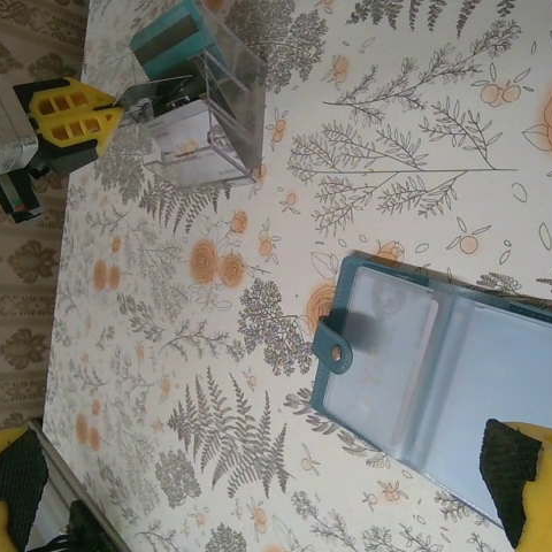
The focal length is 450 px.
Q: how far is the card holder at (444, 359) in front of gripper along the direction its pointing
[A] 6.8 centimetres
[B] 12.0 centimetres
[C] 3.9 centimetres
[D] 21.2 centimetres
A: [B] 12.0 centimetres
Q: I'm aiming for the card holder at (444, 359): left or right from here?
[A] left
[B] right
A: [B] right
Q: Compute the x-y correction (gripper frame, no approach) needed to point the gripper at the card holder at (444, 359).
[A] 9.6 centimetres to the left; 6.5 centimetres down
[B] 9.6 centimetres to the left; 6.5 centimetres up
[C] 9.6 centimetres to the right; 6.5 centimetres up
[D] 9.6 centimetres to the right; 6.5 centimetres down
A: [D] 9.6 centimetres to the right; 6.5 centimetres down
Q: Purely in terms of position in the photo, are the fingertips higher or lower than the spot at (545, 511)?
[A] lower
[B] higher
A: [B] higher
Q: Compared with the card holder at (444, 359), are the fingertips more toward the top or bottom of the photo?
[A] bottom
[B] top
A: [A] bottom
